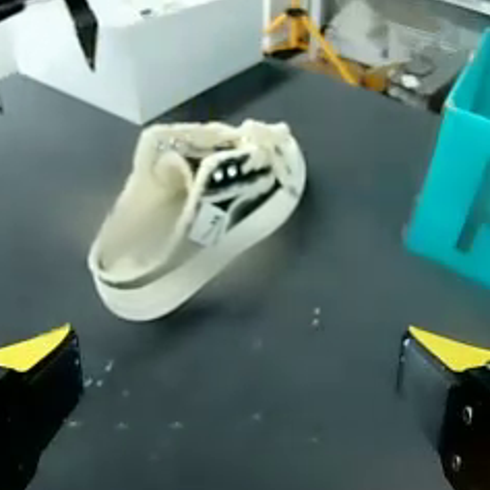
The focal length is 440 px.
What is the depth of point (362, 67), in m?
2.508
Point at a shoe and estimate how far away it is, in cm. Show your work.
Location: (211, 189)
Edges: (139, 143), (231, 260)
Span in pixels = sqrt((231 - 139)^2 + (260 - 143)^2) = 149 px
Physical span: about 12.7 cm
Distance = focal length * physical span / span in pixels = 440 * 12.7 / 149 = 37.5 cm
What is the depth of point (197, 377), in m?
0.300
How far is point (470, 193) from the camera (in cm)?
32.8
